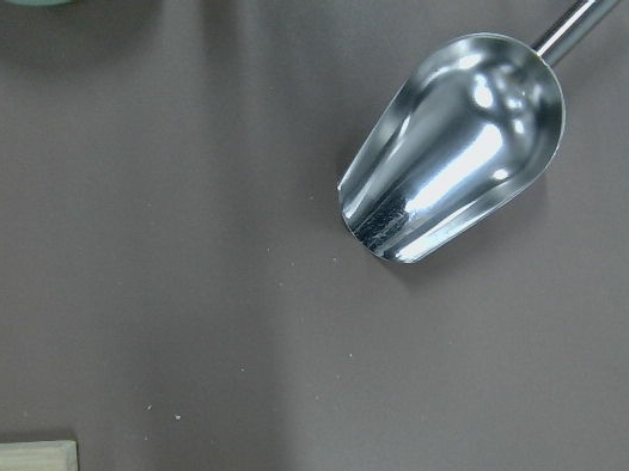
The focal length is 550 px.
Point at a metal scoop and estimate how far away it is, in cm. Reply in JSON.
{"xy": [456, 144], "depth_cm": 33.5}
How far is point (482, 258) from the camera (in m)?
0.361
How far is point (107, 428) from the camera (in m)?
0.359
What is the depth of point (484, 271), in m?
0.361
